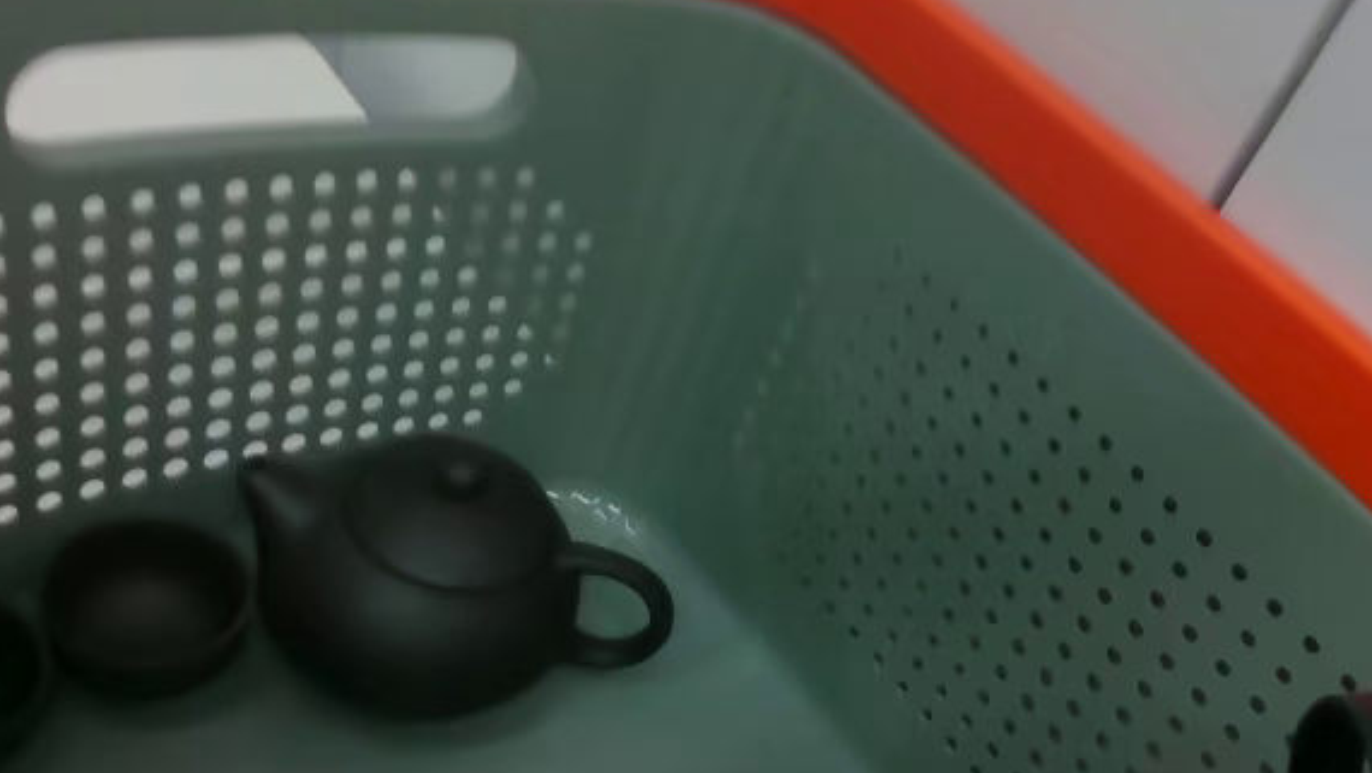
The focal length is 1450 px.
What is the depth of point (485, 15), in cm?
32.0
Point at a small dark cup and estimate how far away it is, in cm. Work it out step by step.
Position in the image: (145, 593)
Edge pixels: (145, 521), (145, 697)
Apparent span = 697 − 521 = 176 px
Physical span ≈ 4.4 cm
Depth = focal length × physical span ÷ apparent span = 1450 × 4.4 ÷ 176 = 36.3 cm
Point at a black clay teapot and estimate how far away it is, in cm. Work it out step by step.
Position in the image: (424, 581)
Edge pixels: (261, 599), (615, 552)
Apparent span = √((615 − 261)² + (599 − 552)²) = 357 px
Physical span ≈ 8.8 cm
Depth = focal length × physical span ÷ apparent span = 1450 × 8.8 ÷ 357 = 35.7 cm
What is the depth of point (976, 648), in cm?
37.5
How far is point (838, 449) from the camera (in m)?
0.39
